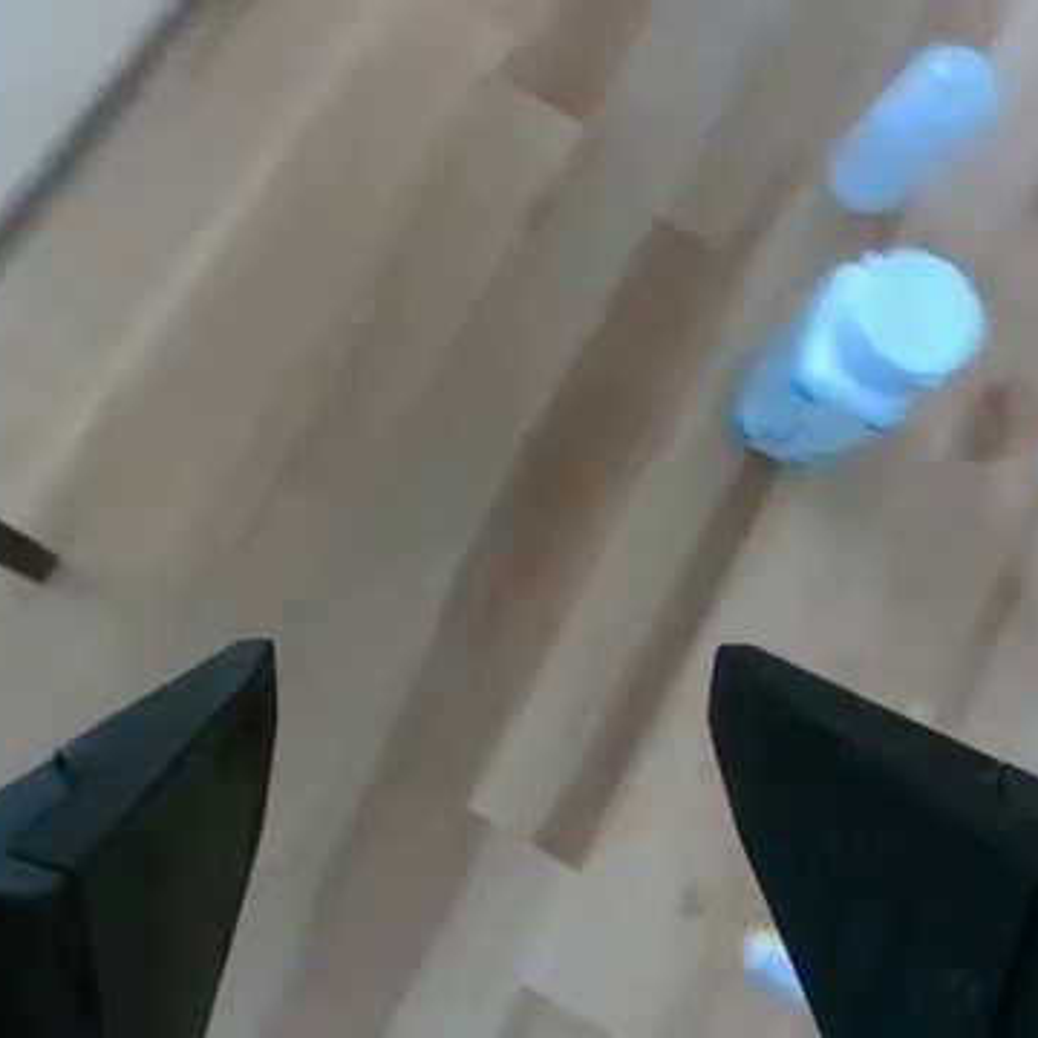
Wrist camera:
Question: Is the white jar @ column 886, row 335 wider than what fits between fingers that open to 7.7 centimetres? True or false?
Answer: false

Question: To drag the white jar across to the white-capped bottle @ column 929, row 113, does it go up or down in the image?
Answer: up

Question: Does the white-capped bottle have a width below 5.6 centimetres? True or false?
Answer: true

